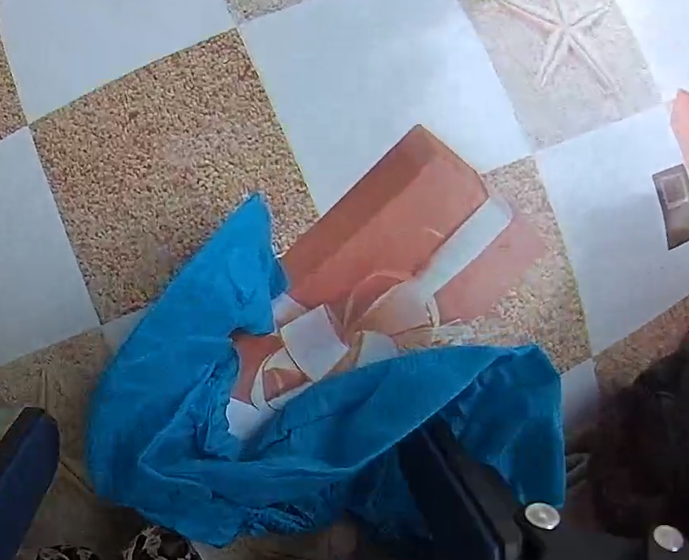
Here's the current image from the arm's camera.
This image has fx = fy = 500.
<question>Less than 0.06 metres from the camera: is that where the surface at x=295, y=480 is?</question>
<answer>No.</answer>
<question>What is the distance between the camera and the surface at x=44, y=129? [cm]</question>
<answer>11.8 centimetres.</answer>
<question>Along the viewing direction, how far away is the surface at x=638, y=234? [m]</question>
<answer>0.143 metres.</answer>
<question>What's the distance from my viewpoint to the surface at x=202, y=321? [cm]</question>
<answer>9.5 centimetres.</answer>
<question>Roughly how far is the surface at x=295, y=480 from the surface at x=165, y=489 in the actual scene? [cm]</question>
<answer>2.7 centimetres.</answer>
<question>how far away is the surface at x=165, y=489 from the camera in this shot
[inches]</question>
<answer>3.5 inches.</answer>
